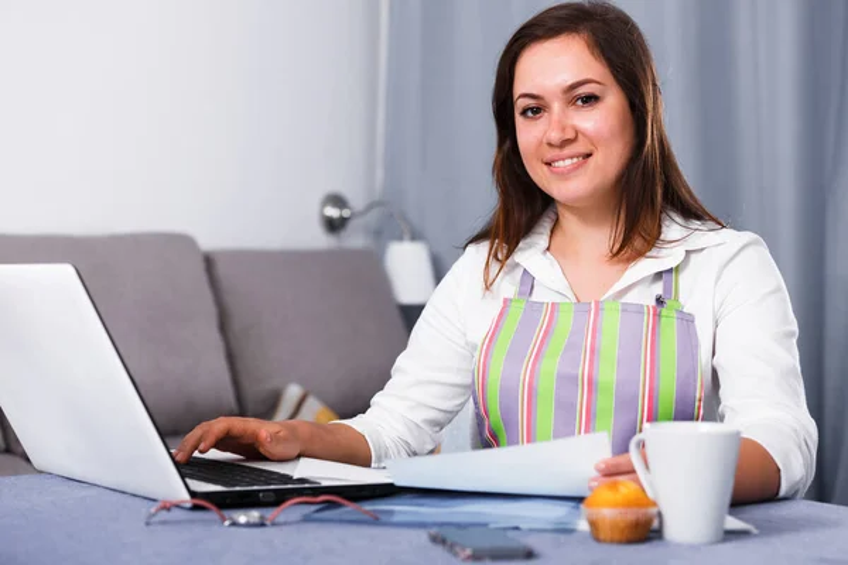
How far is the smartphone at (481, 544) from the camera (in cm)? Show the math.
Opposite edges: (433, 543), (529, 545)
Real size across the view ~ 7.7 cm
Size in the image = sqrt((529 - 433)**2 + (545 - 543)**2) = 96 px
Focal length ~ 1750 px
Distance = focal length * real size / size in the image = 1750 * 7.7 / 96 = 140.4 cm
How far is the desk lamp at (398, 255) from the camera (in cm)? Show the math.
Opposite edges: (326, 193), (423, 307)
Real size across the view ~ 38.2 cm
Size in the image = sqrt((423 - 326)**2 + (307 - 193)**2) = 150 px
Distance = focal length * real size / size in the image = 1750 * 38.2 / 150 = 445.7 cm
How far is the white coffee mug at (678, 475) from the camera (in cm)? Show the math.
Opposite edges: (686, 421), (686, 544)
Real size across the view ~ 10.2 cm
Size in the image = 544 - 421 = 123 px
Distance = focal length * real size / size in the image = 1750 * 10.2 / 123 = 145.1 cm
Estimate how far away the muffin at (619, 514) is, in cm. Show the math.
Opposite edges: (583, 509), (657, 509)
Real size across the view ~ 6.2 cm
Size in the image = 657 - 583 = 74 px
Distance = focal length * real size / size in the image = 1750 * 6.2 / 74 = 146.6 cm
